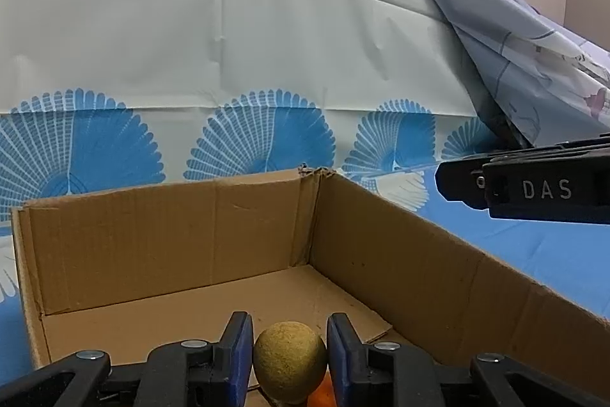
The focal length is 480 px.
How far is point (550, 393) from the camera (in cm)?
7.6
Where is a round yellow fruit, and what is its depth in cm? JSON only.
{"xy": [289, 354], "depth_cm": 13.4}
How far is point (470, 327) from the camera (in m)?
0.331
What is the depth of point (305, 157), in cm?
77.2
